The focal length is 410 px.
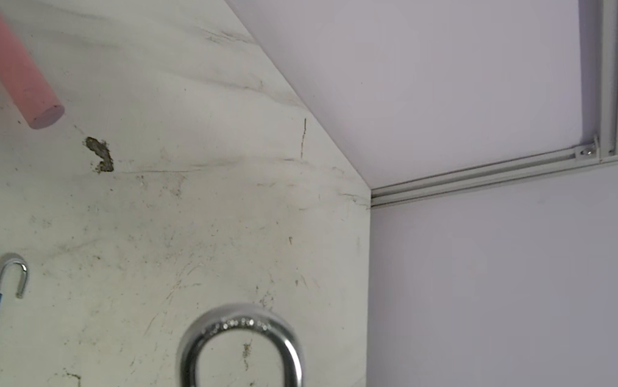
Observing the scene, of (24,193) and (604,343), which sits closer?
(24,193)

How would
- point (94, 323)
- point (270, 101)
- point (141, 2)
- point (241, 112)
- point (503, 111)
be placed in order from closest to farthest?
point (94, 323) < point (141, 2) < point (241, 112) < point (270, 101) < point (503, 111)

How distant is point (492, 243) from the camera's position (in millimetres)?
790

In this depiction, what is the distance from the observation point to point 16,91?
0.804 feet

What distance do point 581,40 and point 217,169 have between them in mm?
491

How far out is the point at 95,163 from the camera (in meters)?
0.318

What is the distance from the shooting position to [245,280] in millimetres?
467

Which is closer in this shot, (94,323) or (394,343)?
(94,323)

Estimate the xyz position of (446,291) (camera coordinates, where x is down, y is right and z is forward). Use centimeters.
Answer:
(17.0, 24.2, 78.9)

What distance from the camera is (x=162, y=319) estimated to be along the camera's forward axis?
0.348m

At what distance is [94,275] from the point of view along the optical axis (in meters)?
0.297

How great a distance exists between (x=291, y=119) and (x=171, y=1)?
244 millimetres

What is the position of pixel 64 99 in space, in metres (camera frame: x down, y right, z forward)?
(-0.069, -0.193, 0.304)

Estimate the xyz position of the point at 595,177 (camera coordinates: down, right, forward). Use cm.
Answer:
(-1.9, 45.8, 76.0)

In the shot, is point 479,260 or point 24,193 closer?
point 24,193

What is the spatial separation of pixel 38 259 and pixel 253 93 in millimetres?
350

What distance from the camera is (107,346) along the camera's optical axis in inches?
11.64

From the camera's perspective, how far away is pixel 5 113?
0.261 meters

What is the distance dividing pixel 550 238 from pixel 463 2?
408mm

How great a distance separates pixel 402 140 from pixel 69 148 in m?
0.597

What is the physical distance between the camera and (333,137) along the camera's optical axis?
78.2cm

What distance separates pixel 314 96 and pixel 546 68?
1.053ft

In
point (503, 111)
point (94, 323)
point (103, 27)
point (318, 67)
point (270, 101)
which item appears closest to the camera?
point (94, 323)
